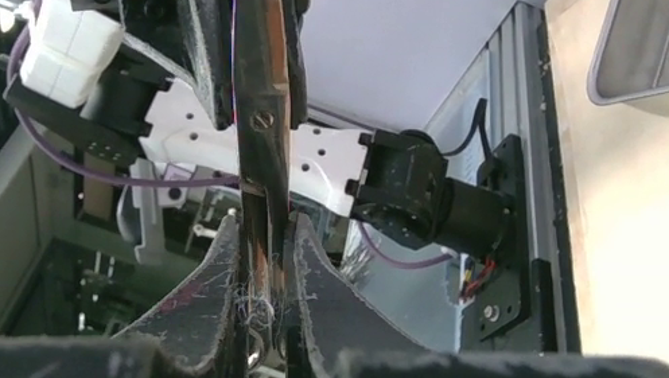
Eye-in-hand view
closer one (the point at [333, 168], the point at [261, 232]) = point at [261, 232]
camera depth of the point at [299, 160] (centimeters) = 50.0
viewer distance to the point at [146, 66] (centimeters) = 50.0
sensor-to-point at [4, 256] distance (centimeters) = 454.7
camera depth of the point at [436, 311] (centimeters) = 64.0
